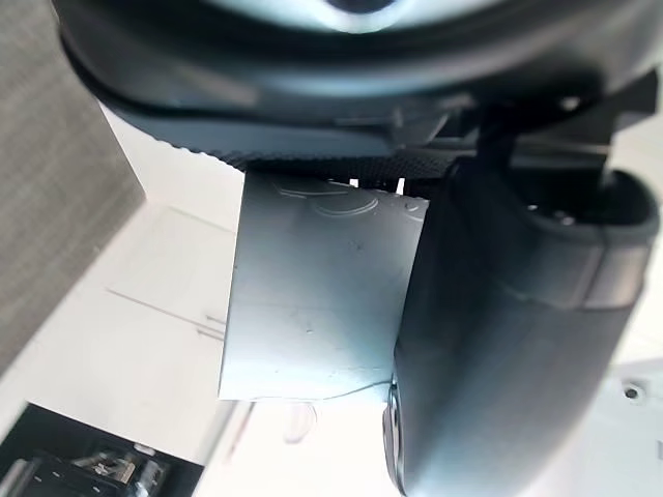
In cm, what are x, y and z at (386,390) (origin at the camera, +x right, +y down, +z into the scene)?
(1.1, 3.3, 8.2)

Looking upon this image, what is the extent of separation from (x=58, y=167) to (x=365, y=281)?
4.191 feet

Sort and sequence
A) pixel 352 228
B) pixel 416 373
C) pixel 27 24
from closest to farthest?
1. pixel 416 373
2. pixel 352 228
3. pixel 27 24

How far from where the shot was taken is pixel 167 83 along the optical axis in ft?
0.143

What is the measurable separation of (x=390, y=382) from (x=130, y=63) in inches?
3.23

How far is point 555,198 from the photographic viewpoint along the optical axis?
0.144 feet

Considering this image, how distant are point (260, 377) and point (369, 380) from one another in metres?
0.029

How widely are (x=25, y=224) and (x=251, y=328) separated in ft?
4.118

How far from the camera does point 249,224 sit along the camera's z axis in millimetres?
82

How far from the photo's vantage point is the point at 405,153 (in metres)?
0.066

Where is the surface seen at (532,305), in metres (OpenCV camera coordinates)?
(0.026, 0.006, 0.043)

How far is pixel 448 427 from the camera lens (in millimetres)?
57

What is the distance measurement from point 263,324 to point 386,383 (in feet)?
0.119

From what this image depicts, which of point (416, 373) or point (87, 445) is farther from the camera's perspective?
point (87, 445)

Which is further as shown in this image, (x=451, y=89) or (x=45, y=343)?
(x=45, y=343)

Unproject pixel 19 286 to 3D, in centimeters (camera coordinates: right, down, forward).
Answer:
(-104.8, 6.9, 96.7)

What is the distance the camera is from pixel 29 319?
41.61 inches

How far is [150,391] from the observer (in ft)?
3.520

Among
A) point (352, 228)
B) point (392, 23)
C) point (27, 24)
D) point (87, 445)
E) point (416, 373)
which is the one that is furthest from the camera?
point (87, 445)

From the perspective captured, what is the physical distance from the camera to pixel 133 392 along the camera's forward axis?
3.477 ft

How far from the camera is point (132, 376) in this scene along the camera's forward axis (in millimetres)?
1079

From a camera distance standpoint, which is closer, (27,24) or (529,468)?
(529,468)
